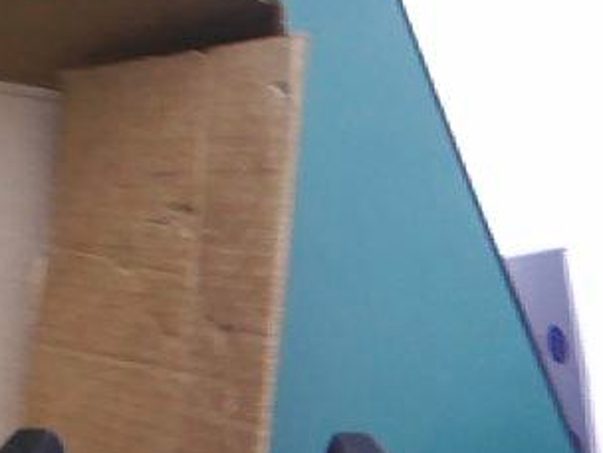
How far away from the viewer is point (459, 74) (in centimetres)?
38.5

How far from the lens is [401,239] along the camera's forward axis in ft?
1.170

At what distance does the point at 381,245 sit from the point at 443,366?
4.8cm

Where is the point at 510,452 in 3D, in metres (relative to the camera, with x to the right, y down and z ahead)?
(0.073, 0.079, 0.356)

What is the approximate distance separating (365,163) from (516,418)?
10.4cm

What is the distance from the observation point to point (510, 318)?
1.187 ft

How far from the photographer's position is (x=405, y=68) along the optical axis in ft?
1.193

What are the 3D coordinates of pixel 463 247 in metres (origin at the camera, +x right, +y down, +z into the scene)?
(0.057, 0.008, 0.361)

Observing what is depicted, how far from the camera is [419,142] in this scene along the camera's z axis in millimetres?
360

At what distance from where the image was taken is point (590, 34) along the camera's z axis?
39.7 cm

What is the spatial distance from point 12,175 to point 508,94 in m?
0.191

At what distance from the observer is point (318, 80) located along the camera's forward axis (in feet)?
1.164

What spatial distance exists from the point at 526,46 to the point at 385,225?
9.5cm

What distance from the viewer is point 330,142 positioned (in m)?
0.353

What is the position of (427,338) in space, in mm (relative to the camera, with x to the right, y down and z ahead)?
(44, 40, 354)

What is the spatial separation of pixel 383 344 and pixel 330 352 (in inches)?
0.76

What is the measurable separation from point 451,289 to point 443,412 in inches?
1.71

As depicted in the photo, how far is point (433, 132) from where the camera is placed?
0.362 metres
